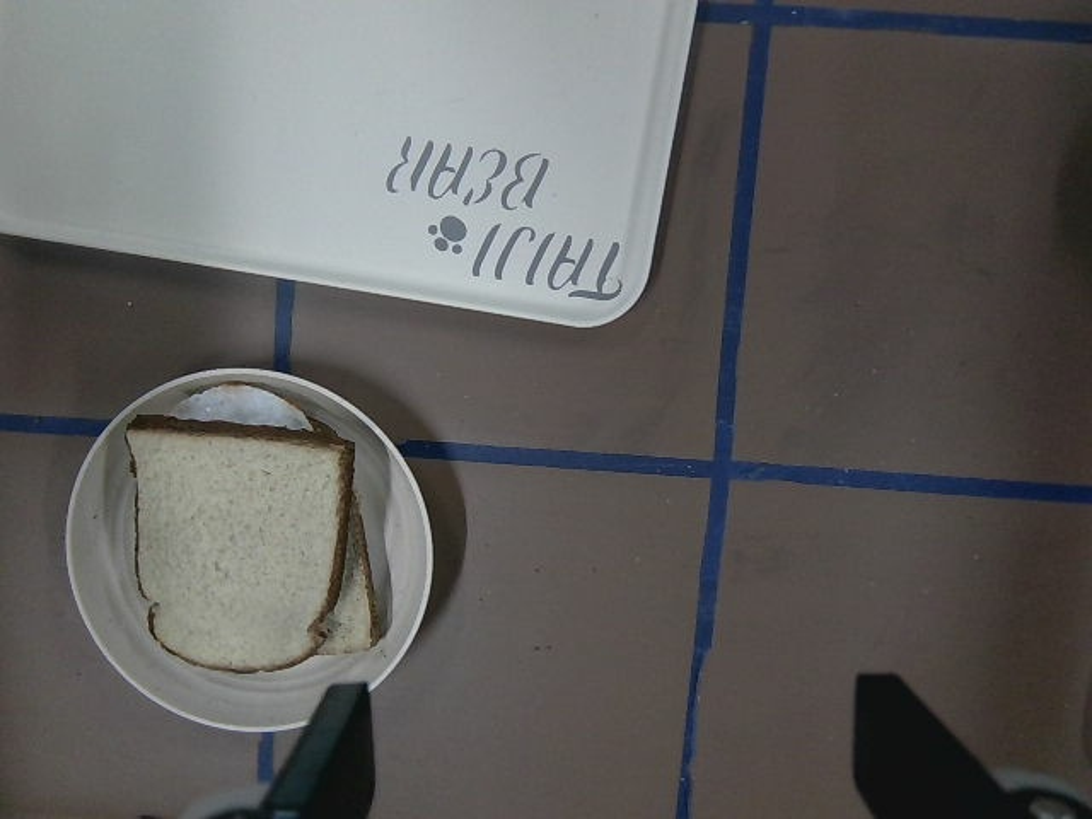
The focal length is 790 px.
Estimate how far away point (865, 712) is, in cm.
14.0
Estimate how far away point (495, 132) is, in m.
0.419
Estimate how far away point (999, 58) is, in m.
0.407
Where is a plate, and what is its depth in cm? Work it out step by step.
Pixel: (101, 598)
Edge pixels: (90, 632), (405, 461)
Span in the image = √((405 − 90)² + (632 − 461)²) = 358 px
Real span ≈ 19.9 cm
Depth = focal length × real span / span in the image = 790 × 19.9 / 358 = 43.9 cm
